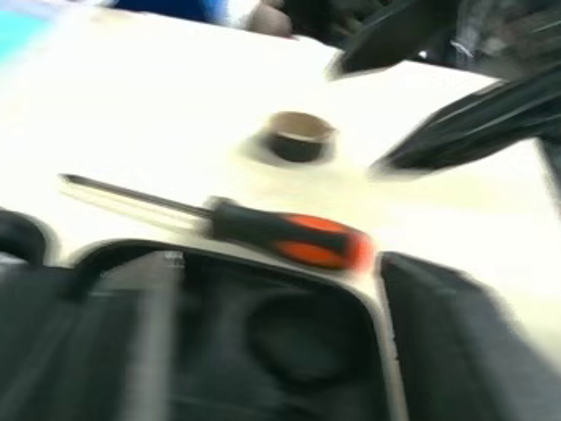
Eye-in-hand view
Question: Say the depth of pixel <393, 38>. Answer in m.
Answer: around 0.300 metres

Question: Which has the lower depth value, pixel <537, 158> or pixel <250, 382>?
Answer: pixel <250, 382>

Question: Given 0.06 metres, is pixel <472, 388> nearer the camera than that?
Answer: no

Question: Can you tell how far pixel <421, 299> is from the camera in m?
Answer: around 0.085 metres

Question: farther from camera: pixel <401, 7> or pixel <550, 84>?
Answer: pixel <401, 7>

Question: need distance pixel <472, 388> to pixel <537, 158>
Answer in m.
Answer: around 0.484 metres

Question: How far from pixel <393, 38> is pixel <401, 7> in m?
Answer: around 0.015 metres

